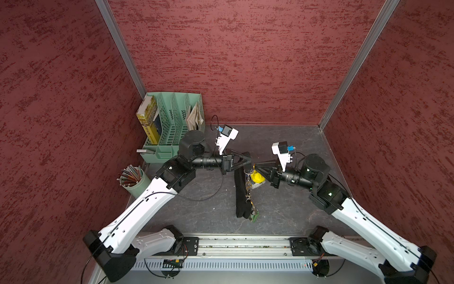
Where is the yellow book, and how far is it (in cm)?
(145, 114), 92.2 cm
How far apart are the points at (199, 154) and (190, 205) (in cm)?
49.3
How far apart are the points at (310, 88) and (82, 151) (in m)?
1.162
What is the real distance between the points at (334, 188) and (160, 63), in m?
0.981
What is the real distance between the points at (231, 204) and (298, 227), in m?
0.332
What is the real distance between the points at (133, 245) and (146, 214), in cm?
13.7
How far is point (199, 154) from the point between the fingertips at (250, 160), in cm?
17.4
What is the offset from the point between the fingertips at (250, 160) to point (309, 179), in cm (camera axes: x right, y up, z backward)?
17.2, -5.1, 5.7
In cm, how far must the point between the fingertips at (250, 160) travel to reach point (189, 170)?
19.7
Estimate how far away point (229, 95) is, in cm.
108.2
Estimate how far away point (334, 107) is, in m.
1.123
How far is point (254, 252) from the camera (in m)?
0.745
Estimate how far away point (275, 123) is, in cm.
126.5
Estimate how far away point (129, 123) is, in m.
0.932
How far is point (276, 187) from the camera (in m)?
0.558
